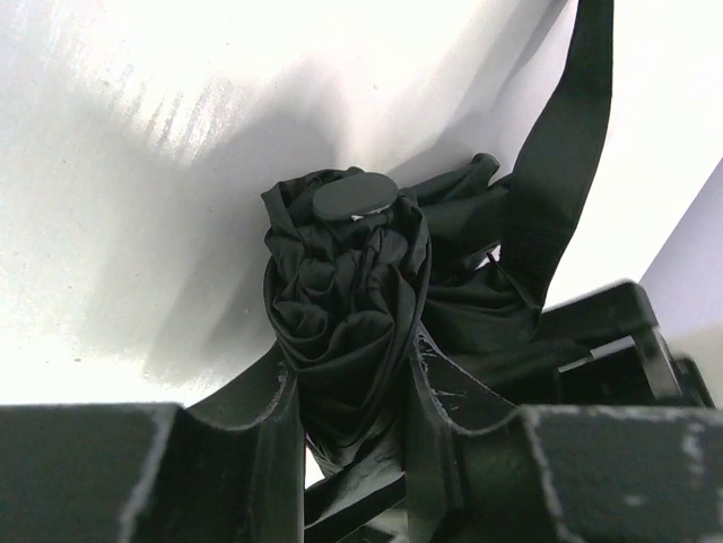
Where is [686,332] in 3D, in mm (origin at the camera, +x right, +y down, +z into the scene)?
(518, 92, 705)

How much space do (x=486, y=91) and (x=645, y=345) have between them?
119 mm

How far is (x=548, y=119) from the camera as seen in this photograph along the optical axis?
0.166 m

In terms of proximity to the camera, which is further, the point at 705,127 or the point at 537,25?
the point at 705,127

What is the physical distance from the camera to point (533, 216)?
0.173 m

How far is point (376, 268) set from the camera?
110 millimetres

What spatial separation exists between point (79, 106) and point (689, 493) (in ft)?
0.355

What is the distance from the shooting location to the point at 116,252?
0.346ft

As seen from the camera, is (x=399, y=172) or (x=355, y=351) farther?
(x=399, y=172)

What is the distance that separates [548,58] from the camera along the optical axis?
0.194 metres

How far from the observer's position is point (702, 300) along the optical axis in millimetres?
701

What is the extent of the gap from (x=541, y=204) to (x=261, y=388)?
13.0 centimetres

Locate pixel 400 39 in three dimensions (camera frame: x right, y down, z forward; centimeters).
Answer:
(1.1, -7.1, 13.3)

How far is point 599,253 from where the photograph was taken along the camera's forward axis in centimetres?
42.7

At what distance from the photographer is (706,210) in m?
0.717

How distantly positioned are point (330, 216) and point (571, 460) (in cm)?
8.5

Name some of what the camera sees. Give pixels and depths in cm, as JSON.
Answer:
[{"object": "umbrella", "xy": [345, 294], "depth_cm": 10.8}, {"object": "tip cap", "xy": [354, 195], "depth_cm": 11.4}]

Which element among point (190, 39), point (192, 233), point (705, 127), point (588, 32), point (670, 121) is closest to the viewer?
point (190, 39)
